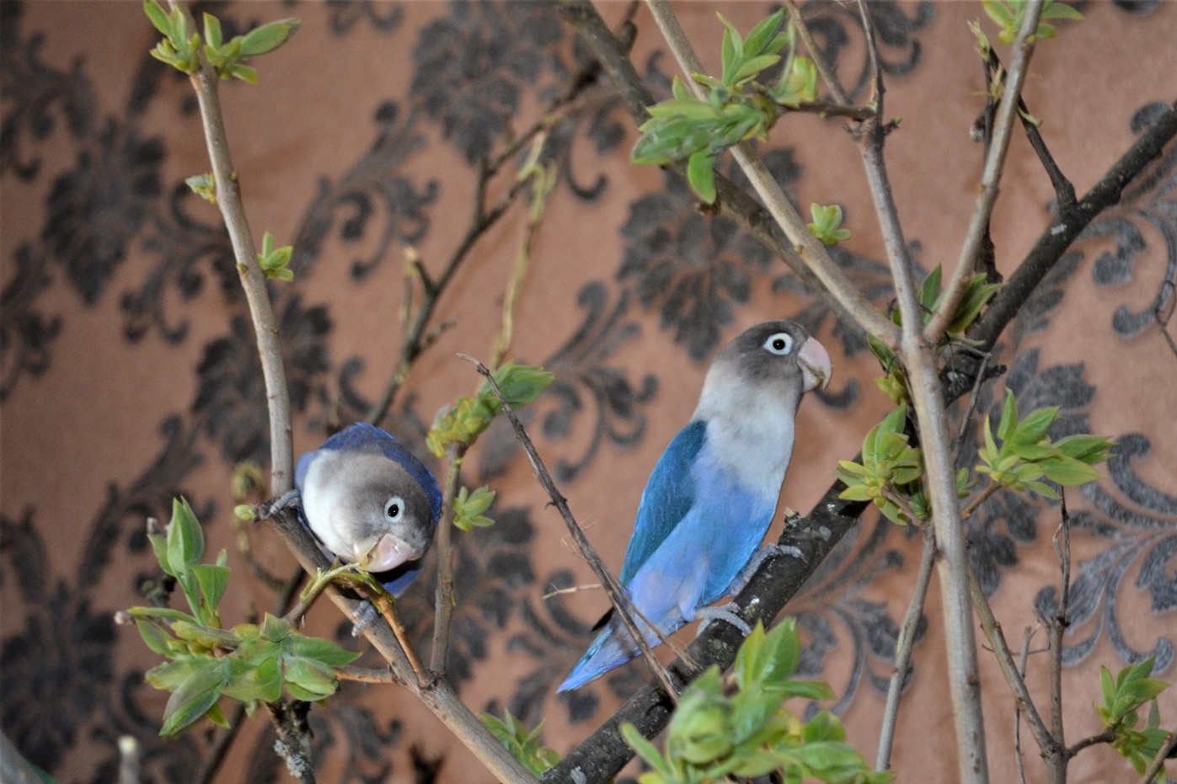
(1) Out of the lovebird facing camera at pixel [714, 488] and the thin twig at pixel [583, 539], which has the greater longest dimension?
Solution: The lovebird facing camera
(2) From this photo, how wide is the lovebird facing camera at pixel [714, 488]? A rough figure will do.
Solution: 5 centimetres
(3) Which is closer to the camera if you compare the thin twig at pixel [583, 539] and the lovebird facing camera at pixel [714, 488]?
Solution: The thin twig
(4) Roughly how far is the lovebird facing camera at pixel [714, 488] from the thin twig at pixel [583, 539] in the actual scene? A rough figure will do.
Solution: 13 centimetres
